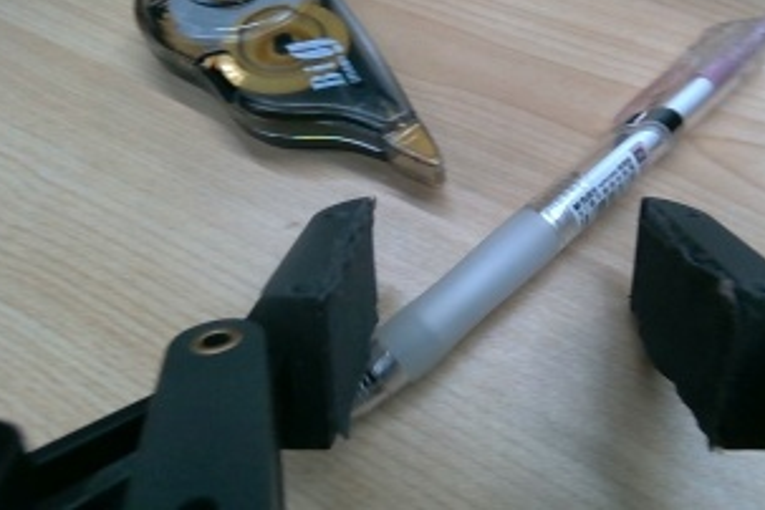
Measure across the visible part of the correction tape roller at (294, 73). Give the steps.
True size: about 3.8 cm
Edge pixels: (232, 116), (361, 27)
Size in pixels = sqrt((361 - 232)^2 + (116 - 27)^2) = 157 px
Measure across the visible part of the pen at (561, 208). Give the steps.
True size: about 1.1 cm
Edge pixels: (546, 192), (582, 231)
Size in pixels = sqrt((582 - 546)^2 + (231 - 192)^2) = 53 px
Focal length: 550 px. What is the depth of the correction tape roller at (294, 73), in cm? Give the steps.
Distance = focal length * true size / size in pixels = 550 * 3.8 / 157 = 13.3 cm
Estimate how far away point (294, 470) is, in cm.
9.2
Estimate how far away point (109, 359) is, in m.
0.103
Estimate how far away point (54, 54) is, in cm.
15.0
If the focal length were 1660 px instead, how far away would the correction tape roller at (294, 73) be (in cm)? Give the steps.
Distance = focal length * true size / size in pixels = 1660 * 3.8 / 157 = 40.2 cm
